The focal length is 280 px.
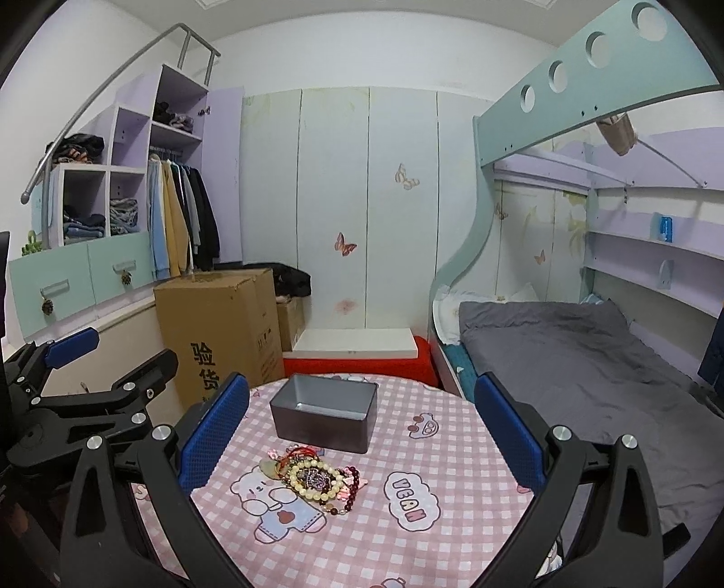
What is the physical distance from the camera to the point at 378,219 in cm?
149.1

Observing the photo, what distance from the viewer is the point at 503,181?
1384 mm

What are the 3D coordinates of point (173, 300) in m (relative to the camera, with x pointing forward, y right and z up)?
(0.893, -0.710, -0.021)

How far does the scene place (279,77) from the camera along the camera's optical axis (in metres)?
1.28

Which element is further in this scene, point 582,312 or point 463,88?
point 463,88

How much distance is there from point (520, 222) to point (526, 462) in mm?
1711

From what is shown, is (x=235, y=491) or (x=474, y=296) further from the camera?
(x=474, y=296)

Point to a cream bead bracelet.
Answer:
(315, 480)

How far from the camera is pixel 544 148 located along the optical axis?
1.29 meters

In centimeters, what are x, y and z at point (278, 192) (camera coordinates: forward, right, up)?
(146.5, -46.5, 57.9)

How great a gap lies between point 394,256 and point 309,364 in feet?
2.42

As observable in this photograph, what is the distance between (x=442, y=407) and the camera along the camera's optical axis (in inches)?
17.66

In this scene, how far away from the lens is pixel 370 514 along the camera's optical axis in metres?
0.25

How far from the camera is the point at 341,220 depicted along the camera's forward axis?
4.921 ft

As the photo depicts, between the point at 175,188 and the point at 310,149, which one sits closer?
the point at 175,188

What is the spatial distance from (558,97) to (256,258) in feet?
5.42

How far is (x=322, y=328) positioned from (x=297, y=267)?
1.277 feet

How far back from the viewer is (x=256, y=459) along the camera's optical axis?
328mm
